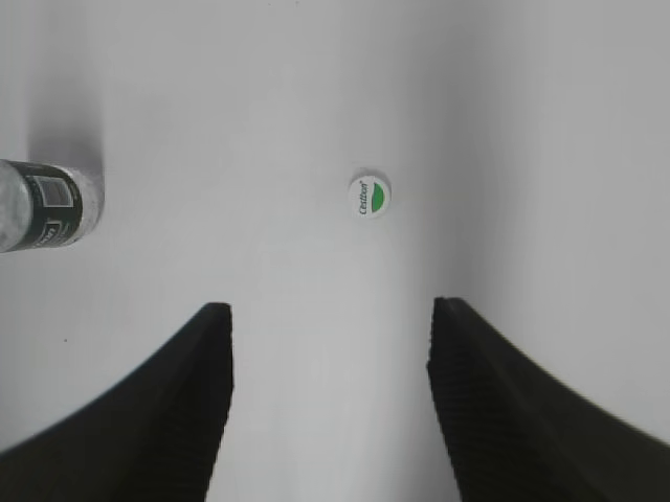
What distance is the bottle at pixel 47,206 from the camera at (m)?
0.329m
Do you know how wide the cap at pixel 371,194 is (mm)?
30mm
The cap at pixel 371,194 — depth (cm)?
36.5cm
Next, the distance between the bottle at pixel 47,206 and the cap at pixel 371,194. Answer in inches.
8.3in
